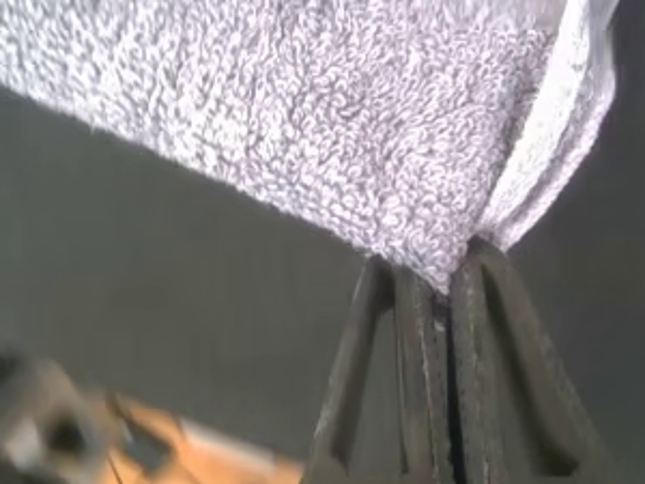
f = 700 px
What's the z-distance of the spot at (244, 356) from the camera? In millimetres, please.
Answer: Around 250 millimetres.
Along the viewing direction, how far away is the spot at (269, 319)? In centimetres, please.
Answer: 24.1 centimetres from the camera.
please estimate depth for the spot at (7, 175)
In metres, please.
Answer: About 0.232 metres from the camera.
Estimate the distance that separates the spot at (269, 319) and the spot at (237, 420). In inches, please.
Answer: I get 1.9 inches.
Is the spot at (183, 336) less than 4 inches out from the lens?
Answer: no
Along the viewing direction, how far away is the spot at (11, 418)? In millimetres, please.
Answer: Around 326 millimetres.
